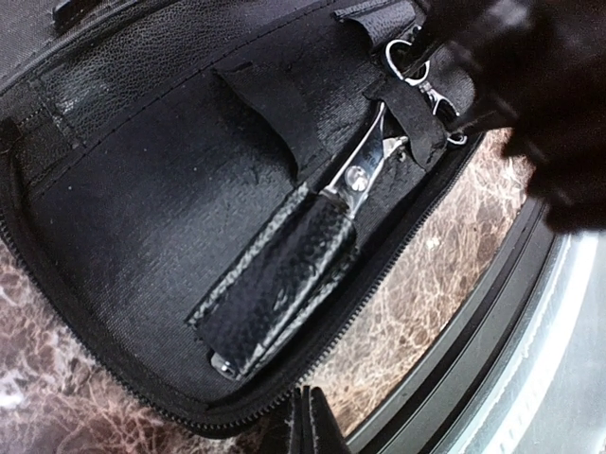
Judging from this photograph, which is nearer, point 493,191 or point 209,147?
point 209,147

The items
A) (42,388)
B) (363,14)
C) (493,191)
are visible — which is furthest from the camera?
(493,191)

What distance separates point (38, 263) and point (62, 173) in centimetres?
2.4

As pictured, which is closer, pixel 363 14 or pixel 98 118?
pixel 98 118

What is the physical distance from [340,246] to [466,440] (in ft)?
0.422

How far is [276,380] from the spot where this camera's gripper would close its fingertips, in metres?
0.018

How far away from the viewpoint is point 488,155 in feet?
0.519

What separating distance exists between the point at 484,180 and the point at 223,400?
6.26 inches

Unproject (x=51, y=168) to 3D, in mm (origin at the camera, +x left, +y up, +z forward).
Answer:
(63, 15, 67)

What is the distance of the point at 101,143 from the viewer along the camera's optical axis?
74 mm

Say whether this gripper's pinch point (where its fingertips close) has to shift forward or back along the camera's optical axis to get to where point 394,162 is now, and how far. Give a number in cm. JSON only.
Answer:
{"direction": "forward", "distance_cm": 2.4}

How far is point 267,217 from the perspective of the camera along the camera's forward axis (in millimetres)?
94

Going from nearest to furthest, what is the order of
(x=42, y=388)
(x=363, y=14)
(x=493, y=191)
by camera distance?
(x=42, y=388), (x=363, y=14), (x=493, y=191)

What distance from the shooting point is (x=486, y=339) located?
13.8 cm

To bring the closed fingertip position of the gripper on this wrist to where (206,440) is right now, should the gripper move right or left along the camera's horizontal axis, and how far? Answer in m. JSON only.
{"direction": "left", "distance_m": 0.030}

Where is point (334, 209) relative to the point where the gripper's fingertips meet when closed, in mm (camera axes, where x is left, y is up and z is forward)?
(-9, 59, 3)

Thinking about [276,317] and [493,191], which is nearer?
[276,317]

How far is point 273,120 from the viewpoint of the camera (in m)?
0.089

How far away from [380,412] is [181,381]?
77 millimetres

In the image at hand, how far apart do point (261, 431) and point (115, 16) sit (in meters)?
0.140

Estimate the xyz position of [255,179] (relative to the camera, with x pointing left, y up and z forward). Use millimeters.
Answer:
(12, 14, 93)

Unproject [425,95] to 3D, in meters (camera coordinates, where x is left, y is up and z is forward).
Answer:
(-0.054, 0.055, 0.120)

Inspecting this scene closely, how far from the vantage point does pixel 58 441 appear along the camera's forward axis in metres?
0.064

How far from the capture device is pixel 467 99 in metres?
0.151

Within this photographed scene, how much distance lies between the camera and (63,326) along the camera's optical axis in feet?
0.235

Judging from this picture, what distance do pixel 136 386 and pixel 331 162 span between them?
88 millimetres

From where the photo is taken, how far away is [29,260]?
0.061 m
